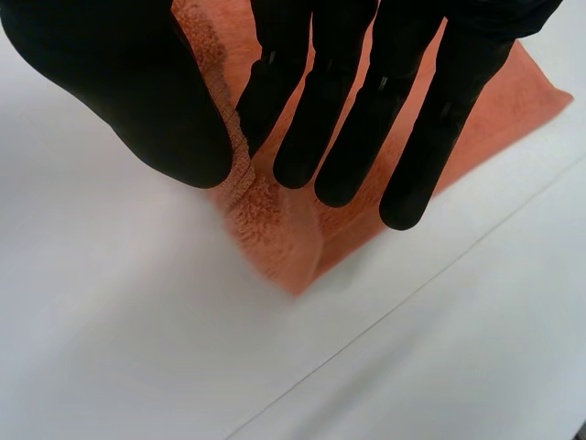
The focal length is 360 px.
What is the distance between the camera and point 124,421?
172mm
